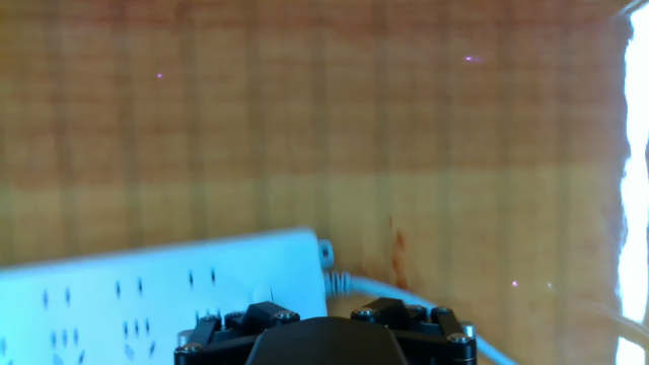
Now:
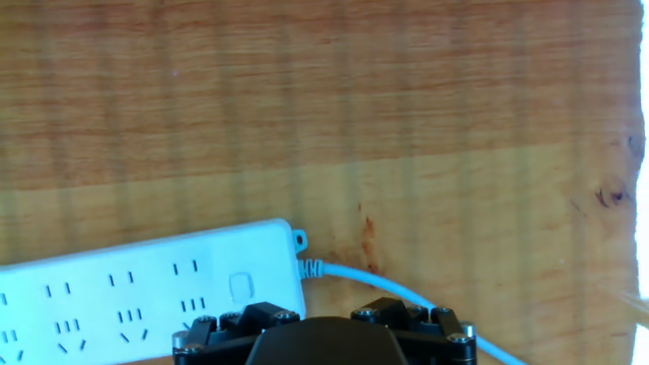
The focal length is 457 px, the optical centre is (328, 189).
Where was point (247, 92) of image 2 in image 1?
[277, 95]
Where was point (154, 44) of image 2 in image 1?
[178, 38]
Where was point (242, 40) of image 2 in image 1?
[274, 38]
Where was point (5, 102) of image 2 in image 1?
[9, 94]
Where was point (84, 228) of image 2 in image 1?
[90, 236]
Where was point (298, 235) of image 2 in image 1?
[324, 246]
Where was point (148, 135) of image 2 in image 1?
[166, 136]
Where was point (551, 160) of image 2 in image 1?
[592, 179]
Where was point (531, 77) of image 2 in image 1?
[576, 92]
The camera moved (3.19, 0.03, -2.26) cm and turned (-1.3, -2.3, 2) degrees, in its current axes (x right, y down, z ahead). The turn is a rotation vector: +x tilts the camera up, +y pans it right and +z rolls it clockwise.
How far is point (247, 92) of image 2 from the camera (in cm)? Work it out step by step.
In image 1: (277, 95)
Lens distortion: small
With the camera's turn undone = (277, 95) rotated by (1.3, 2.3, -2) degrees = (292, 86)
Shift in x = 292 - 247 = 45 px
Pixels from centre = 292 - 328 = -36 px
Depth = (focal length · move right - pixels from centre · move ahead) / shift = (457 · 3.19 - (-36) · (-2.26)) / 45 = (1457.83 - 81.36) / 45 = 1376.47 / 45 = 30.6 cm
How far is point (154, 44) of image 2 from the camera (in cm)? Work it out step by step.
In image 1: (178, 38)
Lens distortion: small
With the camera's turn undone = (178, 38) rotated by (1.3, 2.3, -2) degrees = (192, 33)
Shift in x = 192 - 154 = 38 px
Pixels from centre = 192 - 328 = -136 px
Depth = (focal length · move right - pixels from centre · move ahead) / shift = (457 · 3.19 - (-136) · (-2.26)) / 38 = (1457.83 - 307.36) / 38 = 1150.47 / 38 = 30.3 cm
